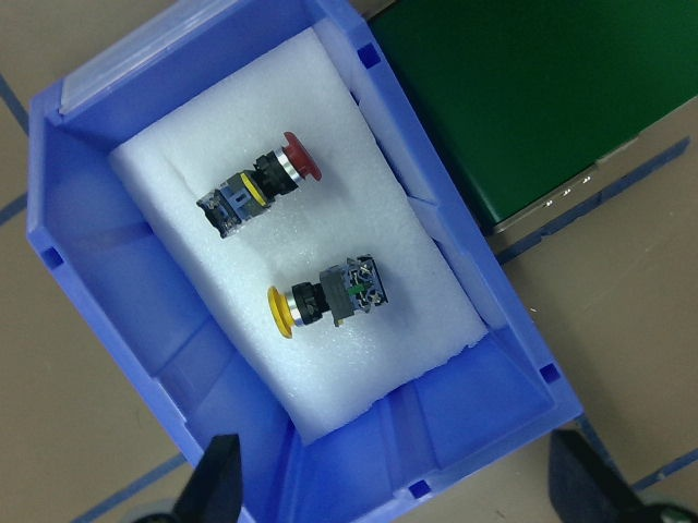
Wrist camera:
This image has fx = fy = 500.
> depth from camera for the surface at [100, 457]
~16.7 in.
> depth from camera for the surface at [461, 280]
~14.0 in.
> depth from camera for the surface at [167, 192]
~14.3 in.
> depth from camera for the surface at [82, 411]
~16.5 in.
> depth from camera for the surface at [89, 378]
~16.3 in.
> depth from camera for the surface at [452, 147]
~12.6 in.
